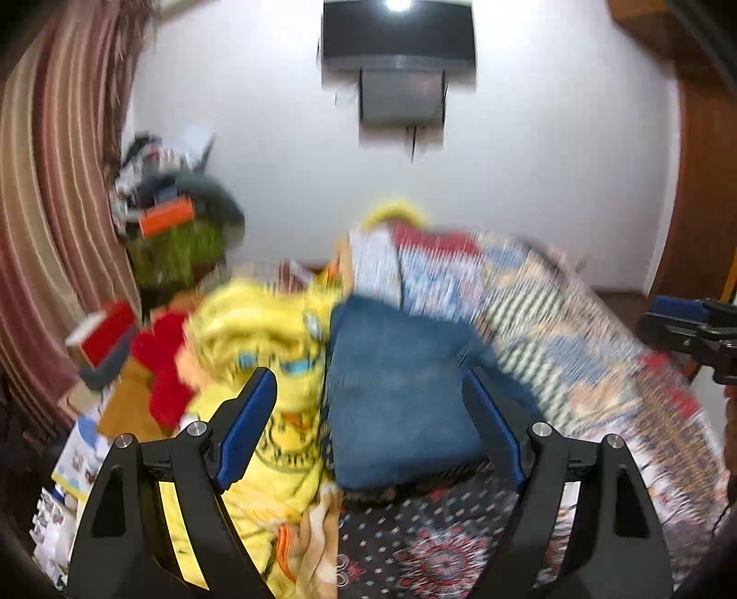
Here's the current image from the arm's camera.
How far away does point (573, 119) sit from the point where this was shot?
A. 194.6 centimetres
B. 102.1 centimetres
B.
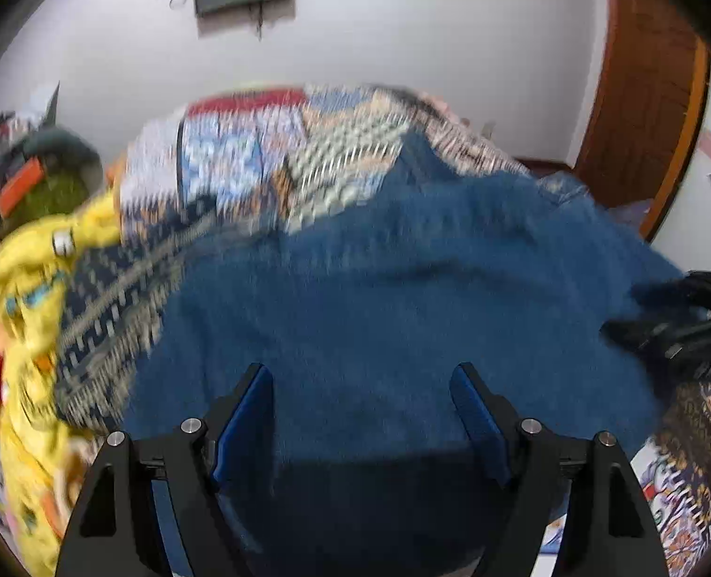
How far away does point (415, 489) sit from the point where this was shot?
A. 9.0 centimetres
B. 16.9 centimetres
A.
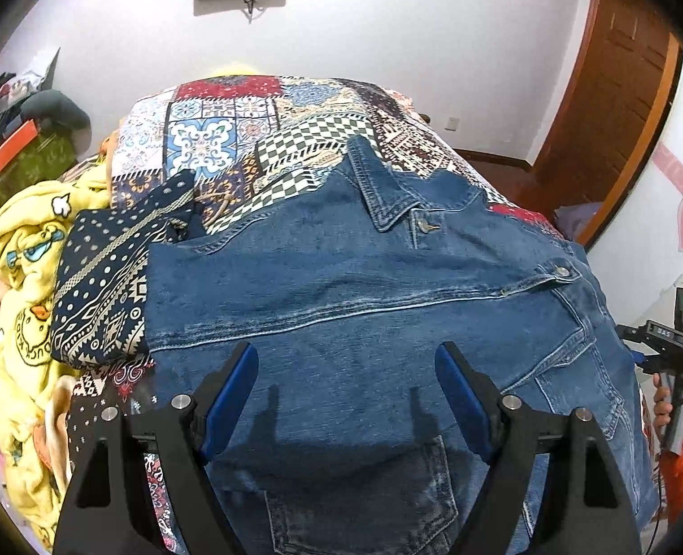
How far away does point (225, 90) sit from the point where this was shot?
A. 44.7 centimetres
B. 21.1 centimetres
A.
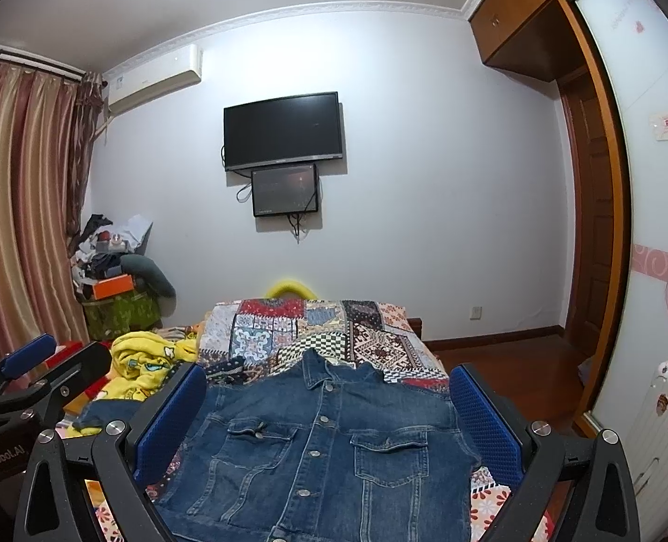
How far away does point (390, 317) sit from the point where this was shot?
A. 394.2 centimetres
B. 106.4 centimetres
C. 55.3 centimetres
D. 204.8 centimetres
B.
